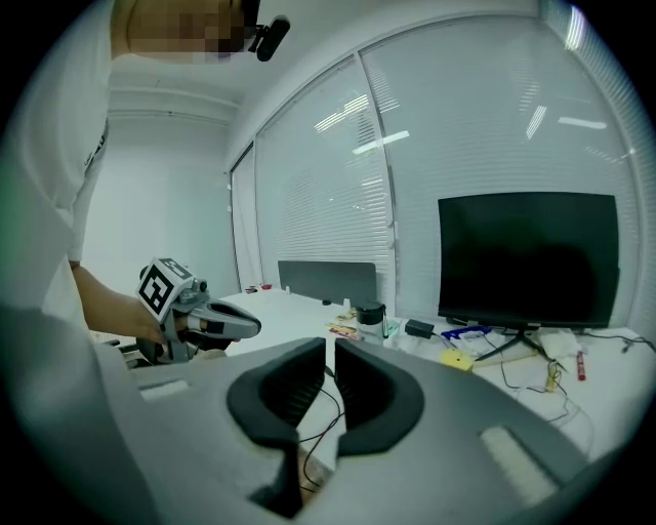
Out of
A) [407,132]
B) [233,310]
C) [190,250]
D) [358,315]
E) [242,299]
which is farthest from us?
[190,250]

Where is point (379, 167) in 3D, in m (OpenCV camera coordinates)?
(0.239, -0.435, 0.630)

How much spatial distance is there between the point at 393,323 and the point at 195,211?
100.78 inches

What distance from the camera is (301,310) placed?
2.750ft

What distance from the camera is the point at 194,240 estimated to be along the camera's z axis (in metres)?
1.71

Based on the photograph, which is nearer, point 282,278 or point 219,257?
point 282,278

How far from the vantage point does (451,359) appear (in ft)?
0.91

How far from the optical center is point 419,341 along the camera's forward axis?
17.16 inches

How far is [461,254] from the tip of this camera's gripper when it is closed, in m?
0.48

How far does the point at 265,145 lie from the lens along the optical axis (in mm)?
1262

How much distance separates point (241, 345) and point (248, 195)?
1.71 metres

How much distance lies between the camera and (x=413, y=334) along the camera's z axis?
0.45 meters

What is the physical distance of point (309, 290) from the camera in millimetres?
1006

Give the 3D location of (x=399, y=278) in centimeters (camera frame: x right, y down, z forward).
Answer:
(31.8, 7.5, 65.2)

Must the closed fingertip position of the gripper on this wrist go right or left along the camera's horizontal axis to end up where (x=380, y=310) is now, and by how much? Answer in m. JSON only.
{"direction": "right", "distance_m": 0.128}

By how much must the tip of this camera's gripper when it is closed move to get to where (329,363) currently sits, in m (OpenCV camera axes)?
(0.011, 0.253, 0.308)

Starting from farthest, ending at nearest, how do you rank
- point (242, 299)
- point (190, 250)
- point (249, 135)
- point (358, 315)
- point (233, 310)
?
1. point (190, 250)
2. point (249, 135)
3. point (242, 299)
4. point (358, 315)
5. point (233, 310)

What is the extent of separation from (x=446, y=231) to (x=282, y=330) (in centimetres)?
72.1

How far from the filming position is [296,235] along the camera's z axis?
3.520 ft

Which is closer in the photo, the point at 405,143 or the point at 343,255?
the point at 405,143

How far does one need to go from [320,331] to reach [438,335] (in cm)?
43.9

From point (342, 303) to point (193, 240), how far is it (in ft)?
7.08

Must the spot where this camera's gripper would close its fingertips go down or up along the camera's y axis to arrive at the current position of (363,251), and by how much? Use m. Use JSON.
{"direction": "up", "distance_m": 0.103}

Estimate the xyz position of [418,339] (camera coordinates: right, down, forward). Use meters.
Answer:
(0.305, 0.264, 0.444)

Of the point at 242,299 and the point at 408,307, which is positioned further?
the point at 242,299

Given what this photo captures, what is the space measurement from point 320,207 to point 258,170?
39.75 inches

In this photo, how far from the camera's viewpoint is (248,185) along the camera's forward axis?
1.63m
